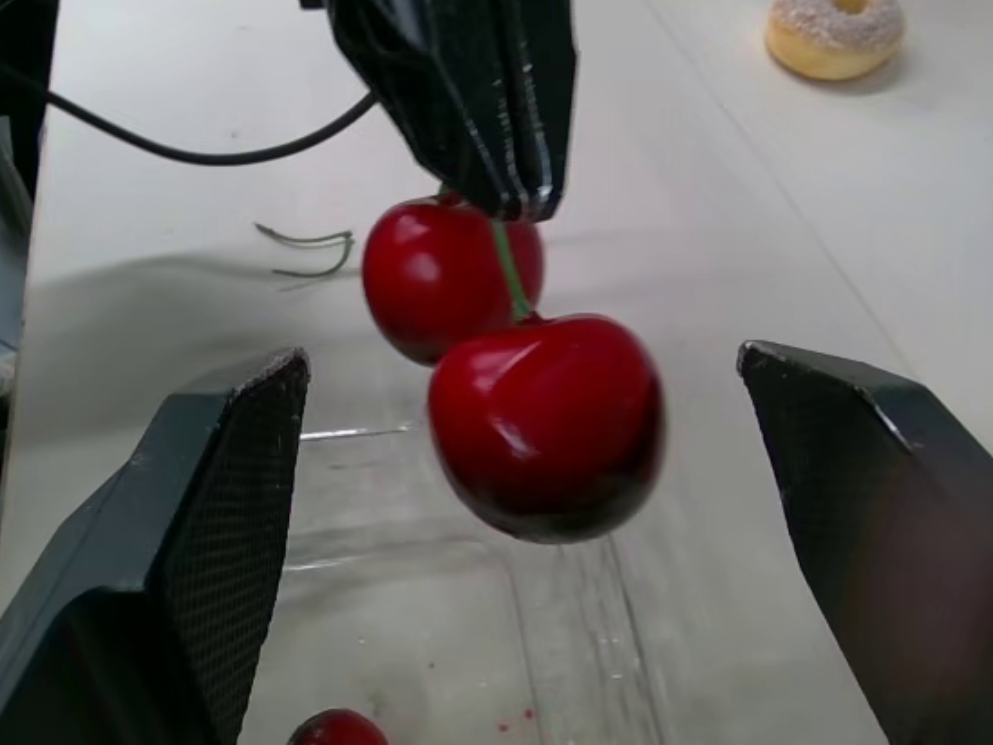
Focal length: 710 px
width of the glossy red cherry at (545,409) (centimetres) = 2.8
